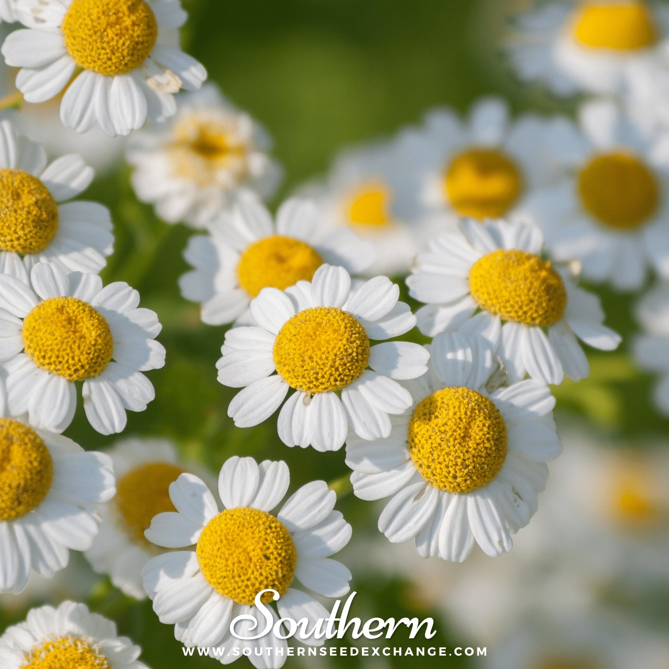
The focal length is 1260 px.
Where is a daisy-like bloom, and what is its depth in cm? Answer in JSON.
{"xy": [460, 453], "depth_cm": 10.9}
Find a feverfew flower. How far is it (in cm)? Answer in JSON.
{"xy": [322, 359], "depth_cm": 11.0}
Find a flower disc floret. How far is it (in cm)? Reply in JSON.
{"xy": [457, 440], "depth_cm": 10.9}
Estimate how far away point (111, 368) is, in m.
0.111
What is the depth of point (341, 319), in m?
0.112
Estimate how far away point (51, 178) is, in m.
0.122
